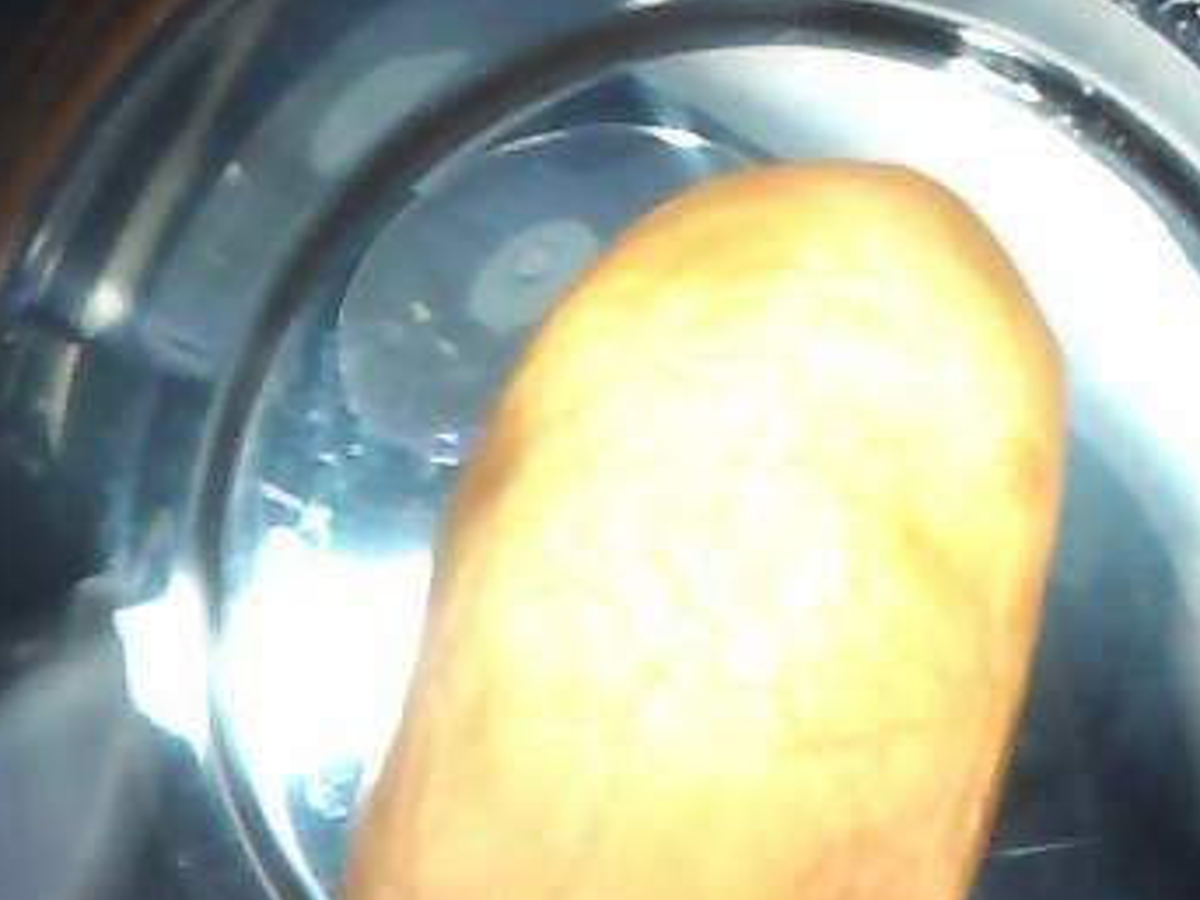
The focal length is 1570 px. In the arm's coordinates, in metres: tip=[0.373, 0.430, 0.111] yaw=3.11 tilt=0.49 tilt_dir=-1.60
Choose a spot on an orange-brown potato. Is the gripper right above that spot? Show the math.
Orange-brown potato: pixel (725, 674)
Going straight down, the gripper lands at: (680, 625)
Offset right in the picture ≈ 0.003 m
Offset up in the picture ≈ -0.002 m
Picture right, in the arm's axes = (cos(yaw), sin(yaw)) = (cos(3.11), sin(3.11)) = (-1.000, 0.032)
Picture up, in the arm's axes = (-sin(yaw), cos(yaw)) = (-0.032, -1.000)
Move = offset right · picture right + offset up · picture up = 0.003 · (-1.000, 0.032) + (-0.002) · (-0.032, -1.000) = (-0.003, 0.002) m
Target = tip + move = (0.373, 0.430) + (-0.003, 0.002) = (0.370, 0.432) m
Distance to move = √((-0.003)² + 0.002²) = 0.004 m
Lined up (within 0.02 m)? 0.004 < 0.02, so yes
